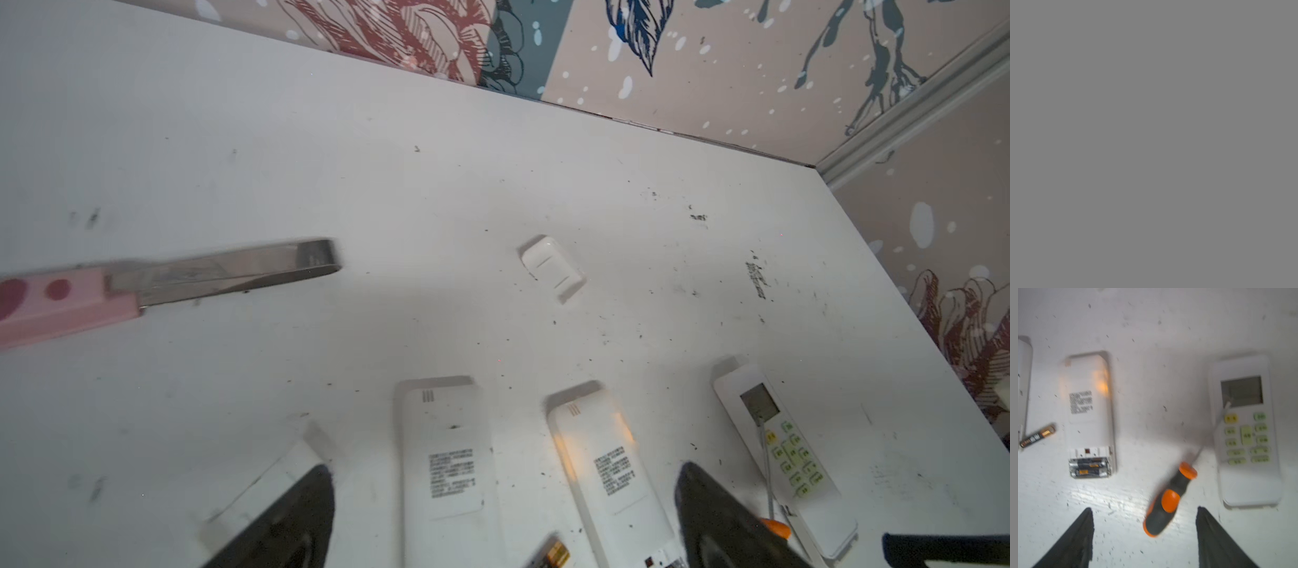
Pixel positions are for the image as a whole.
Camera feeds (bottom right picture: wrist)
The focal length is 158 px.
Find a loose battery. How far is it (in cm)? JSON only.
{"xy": [1037, 435], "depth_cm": 18.4}
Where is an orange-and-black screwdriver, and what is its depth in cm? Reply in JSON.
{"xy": [1167, 501], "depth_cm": 15.4}
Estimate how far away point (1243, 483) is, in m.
0.150
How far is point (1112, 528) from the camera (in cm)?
18.6
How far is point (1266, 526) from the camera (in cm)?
16.4
